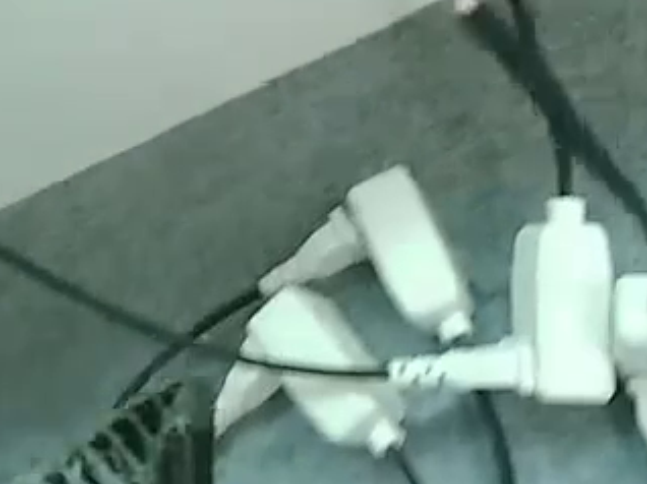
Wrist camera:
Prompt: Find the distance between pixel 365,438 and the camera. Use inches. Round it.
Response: 11 inches

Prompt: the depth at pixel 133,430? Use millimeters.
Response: 106 millimeters

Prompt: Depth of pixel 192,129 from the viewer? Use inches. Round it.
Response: 14 inches

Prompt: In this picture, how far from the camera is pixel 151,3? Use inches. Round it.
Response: 12 inches

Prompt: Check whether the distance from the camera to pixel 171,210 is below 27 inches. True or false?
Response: true

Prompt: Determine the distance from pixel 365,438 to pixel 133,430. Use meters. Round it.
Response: 0.17 meters

